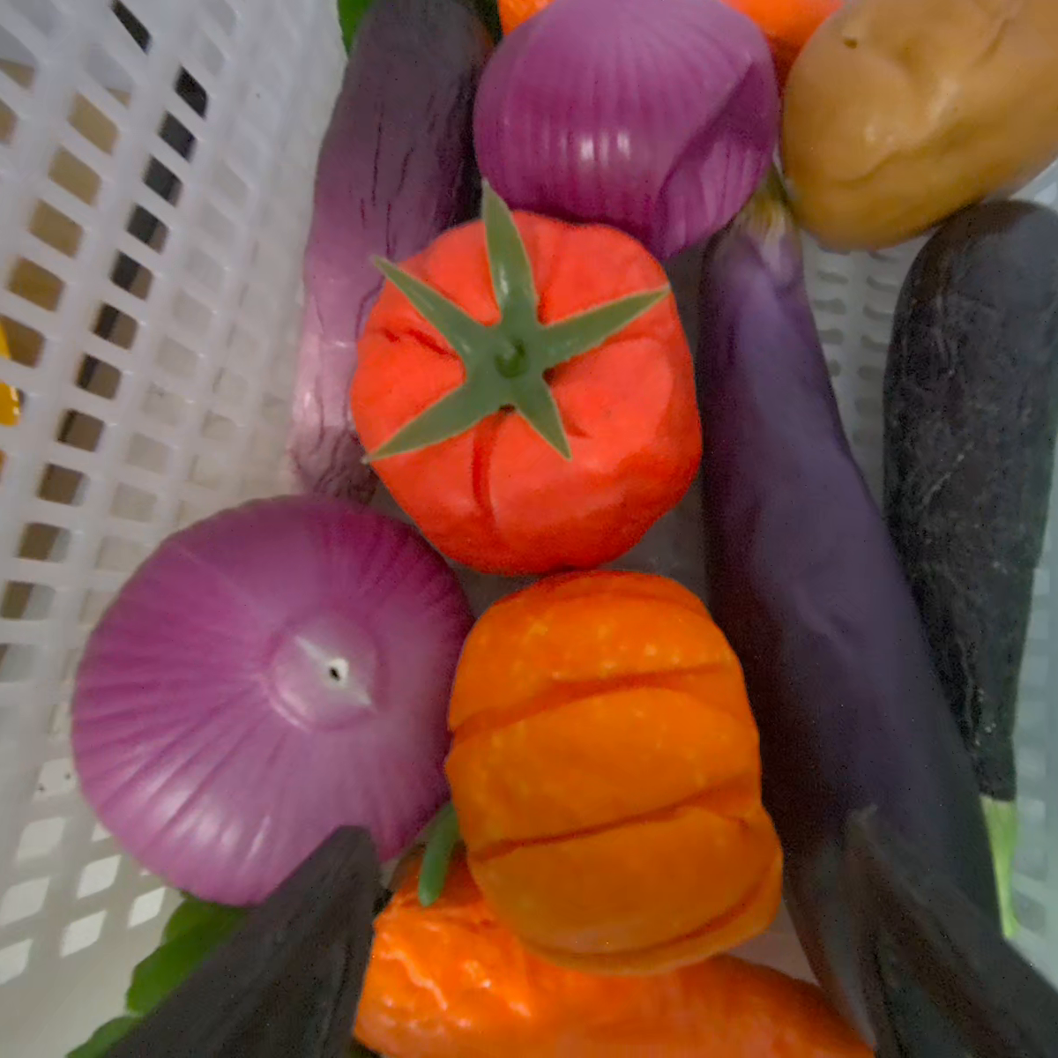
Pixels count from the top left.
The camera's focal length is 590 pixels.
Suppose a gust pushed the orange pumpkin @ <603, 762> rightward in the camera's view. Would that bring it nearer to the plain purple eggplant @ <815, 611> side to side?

Yes

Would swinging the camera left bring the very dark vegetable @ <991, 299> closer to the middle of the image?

No

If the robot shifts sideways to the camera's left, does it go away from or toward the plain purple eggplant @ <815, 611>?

Away from

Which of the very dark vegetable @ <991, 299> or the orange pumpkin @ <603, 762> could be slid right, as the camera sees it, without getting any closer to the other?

The very dark vegetable

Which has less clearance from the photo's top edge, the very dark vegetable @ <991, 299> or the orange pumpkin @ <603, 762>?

The very dark vegetable

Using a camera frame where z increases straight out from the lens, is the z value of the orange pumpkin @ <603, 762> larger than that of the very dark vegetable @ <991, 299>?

No

